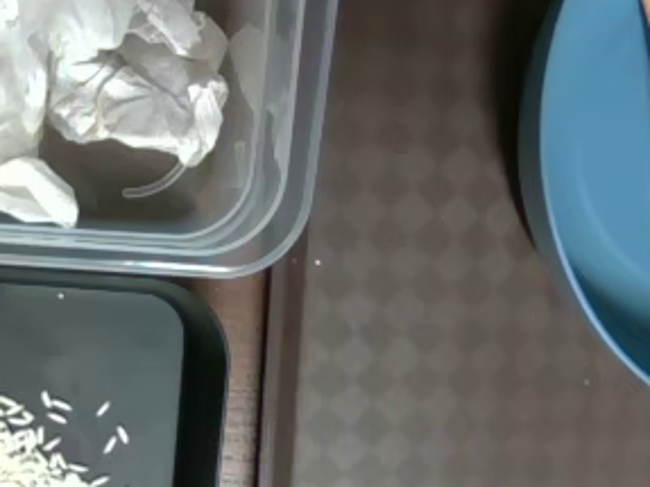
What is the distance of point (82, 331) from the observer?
0.24 metres

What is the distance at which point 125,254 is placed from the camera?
0.515 ft

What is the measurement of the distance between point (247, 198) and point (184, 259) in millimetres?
22

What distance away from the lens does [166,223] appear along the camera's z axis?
247mm

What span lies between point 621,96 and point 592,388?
113 millimetres

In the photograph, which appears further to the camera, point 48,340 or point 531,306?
point 531,306

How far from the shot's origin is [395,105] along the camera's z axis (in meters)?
0.27

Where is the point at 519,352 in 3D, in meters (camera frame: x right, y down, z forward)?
(0.074, 0.042, 0.284)

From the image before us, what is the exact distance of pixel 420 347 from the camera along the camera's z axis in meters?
0.27

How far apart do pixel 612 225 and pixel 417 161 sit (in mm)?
83

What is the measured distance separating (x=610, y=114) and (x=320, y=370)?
5.75 inches

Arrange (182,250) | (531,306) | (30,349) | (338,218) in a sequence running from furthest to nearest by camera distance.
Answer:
1. (531,306)
2. (338,218)
3. (30,349)
4. (182,250)

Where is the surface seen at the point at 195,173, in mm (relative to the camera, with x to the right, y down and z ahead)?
(-44, -23, 248)

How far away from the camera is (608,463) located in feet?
0.97

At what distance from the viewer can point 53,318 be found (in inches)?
9.36

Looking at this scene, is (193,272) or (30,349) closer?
(193,272)

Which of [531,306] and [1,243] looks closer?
[1,243]

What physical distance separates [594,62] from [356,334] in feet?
0.44

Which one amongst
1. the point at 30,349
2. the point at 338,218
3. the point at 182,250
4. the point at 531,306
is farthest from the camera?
the point at 531,306

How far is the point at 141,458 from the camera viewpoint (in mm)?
248

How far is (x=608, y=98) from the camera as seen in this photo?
28.7cm

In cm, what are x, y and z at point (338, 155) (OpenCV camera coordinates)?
(0.4, -3.0, 26.1)

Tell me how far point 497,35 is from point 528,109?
0.04 metres
